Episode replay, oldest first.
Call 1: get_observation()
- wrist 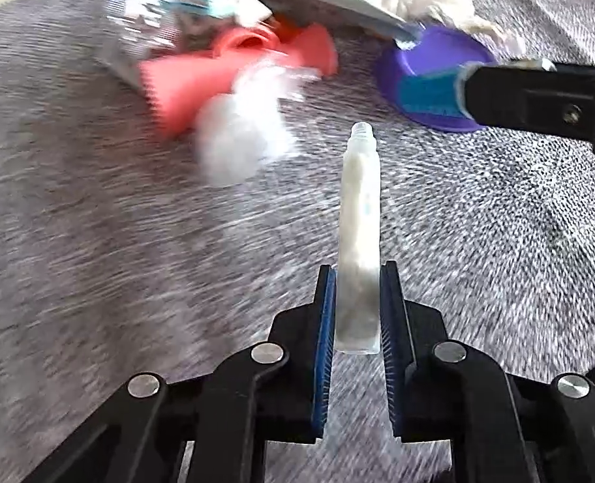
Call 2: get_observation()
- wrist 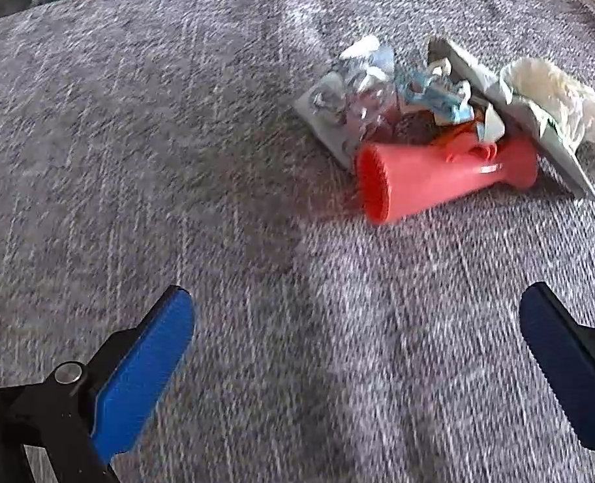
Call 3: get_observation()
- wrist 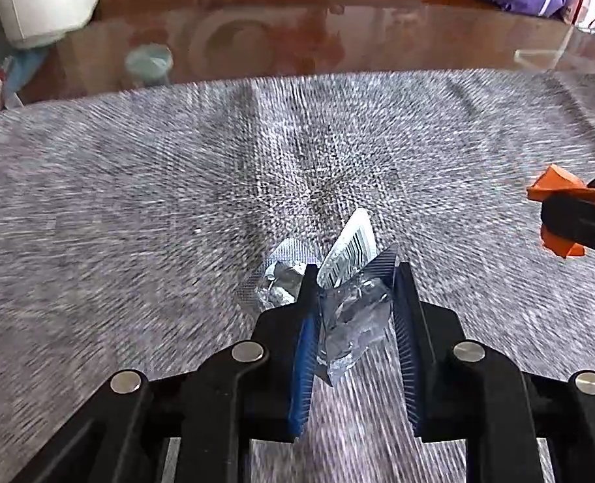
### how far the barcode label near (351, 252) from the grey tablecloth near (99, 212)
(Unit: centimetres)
18.9 centimetres

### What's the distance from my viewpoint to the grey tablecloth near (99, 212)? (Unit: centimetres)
23.7 centimetres

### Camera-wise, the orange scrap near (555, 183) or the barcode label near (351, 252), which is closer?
The barcode label

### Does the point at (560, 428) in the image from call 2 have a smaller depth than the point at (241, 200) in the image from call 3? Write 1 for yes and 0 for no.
1

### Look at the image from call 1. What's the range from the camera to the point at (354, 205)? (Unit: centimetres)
12.8 centimetres

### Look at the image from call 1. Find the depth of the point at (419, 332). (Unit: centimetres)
8.8 centimetres

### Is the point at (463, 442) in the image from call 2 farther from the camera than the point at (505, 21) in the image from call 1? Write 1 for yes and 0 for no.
0

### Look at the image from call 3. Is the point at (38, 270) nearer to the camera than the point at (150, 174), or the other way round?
The point at (38, 270)

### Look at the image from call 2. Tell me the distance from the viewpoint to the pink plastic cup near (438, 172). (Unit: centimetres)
16.3 centimetres

